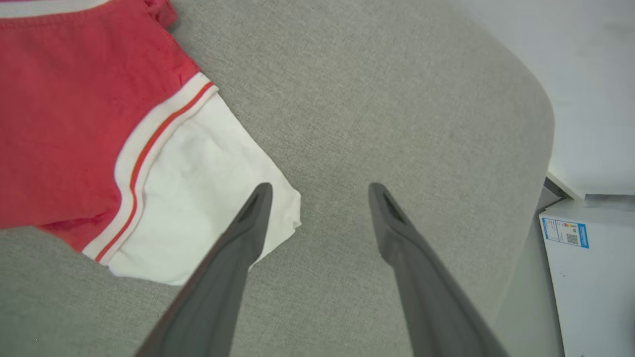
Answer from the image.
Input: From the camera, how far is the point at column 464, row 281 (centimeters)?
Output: 25.2
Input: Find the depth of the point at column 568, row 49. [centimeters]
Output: 36.9
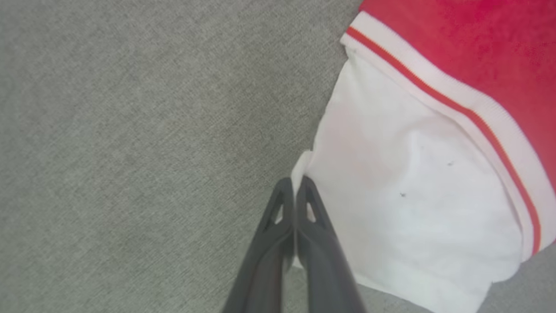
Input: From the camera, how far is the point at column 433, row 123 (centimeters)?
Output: 13.5
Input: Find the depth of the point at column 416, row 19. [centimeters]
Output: 13.7
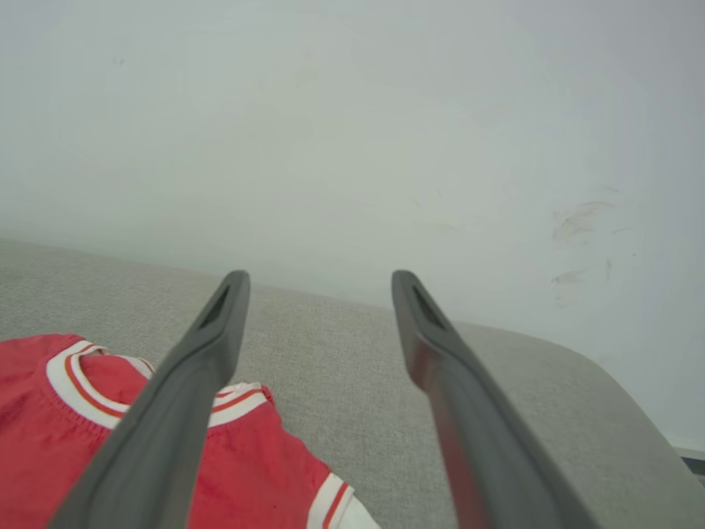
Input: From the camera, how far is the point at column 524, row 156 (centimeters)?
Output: 52.5
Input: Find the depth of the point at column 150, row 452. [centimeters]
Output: 5.7
